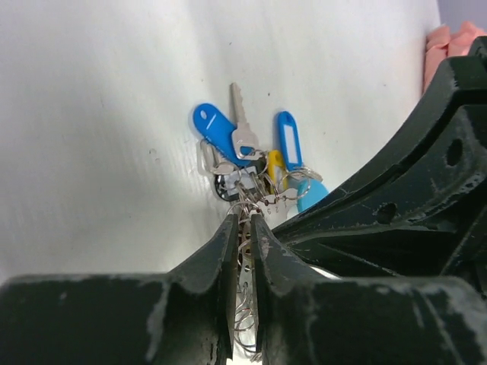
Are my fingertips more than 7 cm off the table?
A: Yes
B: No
B

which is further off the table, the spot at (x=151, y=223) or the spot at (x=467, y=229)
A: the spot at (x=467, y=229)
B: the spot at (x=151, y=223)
A

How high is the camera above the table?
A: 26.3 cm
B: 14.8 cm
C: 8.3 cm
B

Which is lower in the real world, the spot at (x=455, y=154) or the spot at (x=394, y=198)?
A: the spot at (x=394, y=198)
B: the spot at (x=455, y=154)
A

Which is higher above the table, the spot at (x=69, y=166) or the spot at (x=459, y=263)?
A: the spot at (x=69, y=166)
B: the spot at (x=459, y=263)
B

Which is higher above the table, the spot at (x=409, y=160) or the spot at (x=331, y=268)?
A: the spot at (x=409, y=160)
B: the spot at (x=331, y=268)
A

